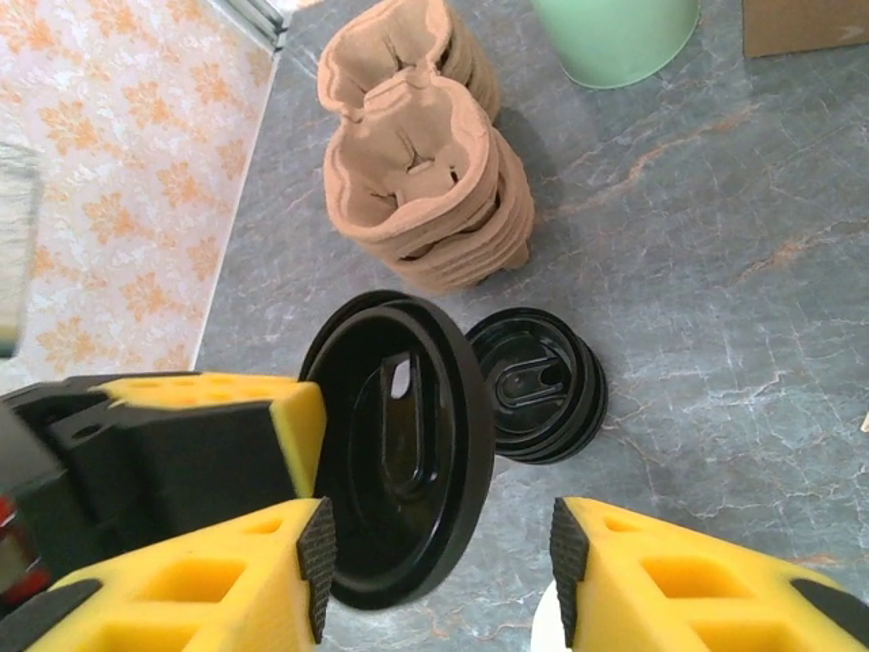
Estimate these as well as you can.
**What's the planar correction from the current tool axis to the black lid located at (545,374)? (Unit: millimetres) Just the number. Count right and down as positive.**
(61, 90)

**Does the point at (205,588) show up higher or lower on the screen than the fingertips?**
lower

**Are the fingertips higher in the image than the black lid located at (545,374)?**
no

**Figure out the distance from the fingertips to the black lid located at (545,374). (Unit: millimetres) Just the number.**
224

